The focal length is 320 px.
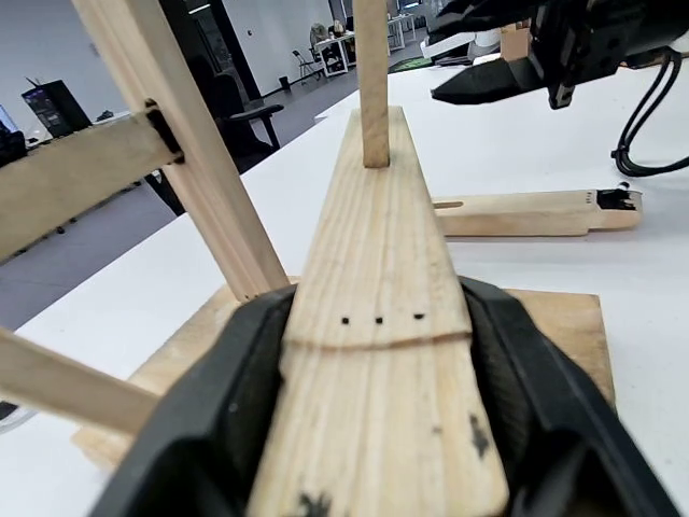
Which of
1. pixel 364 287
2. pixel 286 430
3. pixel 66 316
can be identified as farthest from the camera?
pixel 66 316

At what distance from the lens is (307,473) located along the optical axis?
55 millimetres

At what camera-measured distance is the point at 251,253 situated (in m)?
0.19

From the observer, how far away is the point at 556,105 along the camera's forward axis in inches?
8.51

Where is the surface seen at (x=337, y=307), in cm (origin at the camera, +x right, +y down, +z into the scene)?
(-0.6, 0.8, 7.9)

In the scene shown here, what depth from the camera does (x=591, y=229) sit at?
0.24 metres

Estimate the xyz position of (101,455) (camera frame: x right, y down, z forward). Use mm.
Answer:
(-134, 93, 168)

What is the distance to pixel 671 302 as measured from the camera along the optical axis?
17.8 cm

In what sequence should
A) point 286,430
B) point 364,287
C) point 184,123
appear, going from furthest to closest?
point 184,123, point 364,287, point 286,430

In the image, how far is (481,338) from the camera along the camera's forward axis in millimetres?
70

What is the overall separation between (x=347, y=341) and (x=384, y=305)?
0.52 inches

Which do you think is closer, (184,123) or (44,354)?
(44,354)

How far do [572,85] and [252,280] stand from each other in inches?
8.95

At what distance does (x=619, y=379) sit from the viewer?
15.6cm

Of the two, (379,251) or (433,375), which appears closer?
(433,375)

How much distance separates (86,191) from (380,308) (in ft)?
0.43

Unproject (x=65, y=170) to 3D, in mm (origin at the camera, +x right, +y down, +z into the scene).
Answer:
(-111, -39, 122)

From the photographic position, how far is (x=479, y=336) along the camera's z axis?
0.07 meters

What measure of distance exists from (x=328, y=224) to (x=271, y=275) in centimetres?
10.8

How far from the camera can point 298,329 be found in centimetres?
7.6

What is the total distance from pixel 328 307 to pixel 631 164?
324mm

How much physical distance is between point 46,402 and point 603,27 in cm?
29.0

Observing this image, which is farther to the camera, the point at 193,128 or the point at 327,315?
the point at 193,128
